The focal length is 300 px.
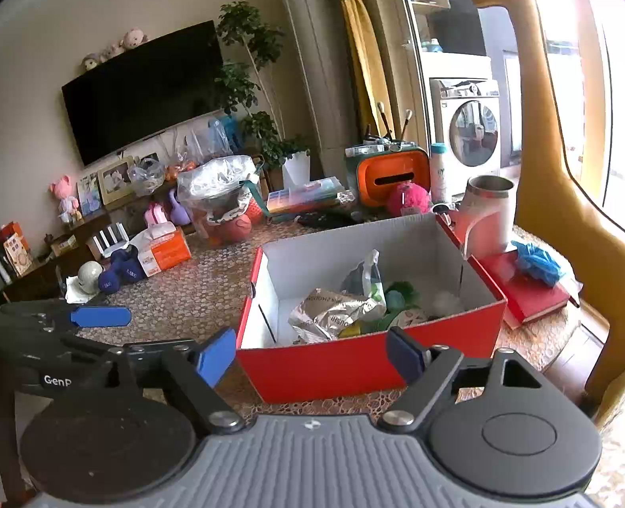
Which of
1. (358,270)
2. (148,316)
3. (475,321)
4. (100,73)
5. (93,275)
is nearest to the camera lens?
(475,321)

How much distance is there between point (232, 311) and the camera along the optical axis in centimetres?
49.2

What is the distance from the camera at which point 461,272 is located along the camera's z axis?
1.140 feet

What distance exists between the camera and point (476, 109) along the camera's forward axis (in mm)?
1615

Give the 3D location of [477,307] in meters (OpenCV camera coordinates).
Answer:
(0.195, 0.062, 0.308)

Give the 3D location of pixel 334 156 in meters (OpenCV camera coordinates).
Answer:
(0.141, -0.632, 1.853)

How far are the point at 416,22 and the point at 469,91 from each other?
0.596 metres

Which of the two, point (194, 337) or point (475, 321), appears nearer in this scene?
point (475, 321)

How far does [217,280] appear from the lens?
587 mm

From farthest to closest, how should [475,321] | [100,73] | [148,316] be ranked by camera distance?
[100,73]
[148,316]
[475,321]

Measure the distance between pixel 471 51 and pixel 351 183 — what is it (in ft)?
5.649

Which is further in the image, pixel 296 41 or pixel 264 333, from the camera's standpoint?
pixel 296 41

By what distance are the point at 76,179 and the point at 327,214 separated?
6.935 ft

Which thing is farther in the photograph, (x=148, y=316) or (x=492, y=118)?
(x=492, y=118)

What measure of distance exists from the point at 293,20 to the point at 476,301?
1864 mm

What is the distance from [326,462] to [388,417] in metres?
0.018

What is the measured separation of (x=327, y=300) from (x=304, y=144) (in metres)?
1.755

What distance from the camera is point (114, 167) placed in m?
1.751

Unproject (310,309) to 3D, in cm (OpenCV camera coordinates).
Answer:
(-0.2, 6.5, 34.1)

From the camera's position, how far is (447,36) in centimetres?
138.4

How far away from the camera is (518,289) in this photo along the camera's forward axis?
0.352m

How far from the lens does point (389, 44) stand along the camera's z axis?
4.290ft

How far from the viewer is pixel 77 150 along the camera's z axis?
1.576m
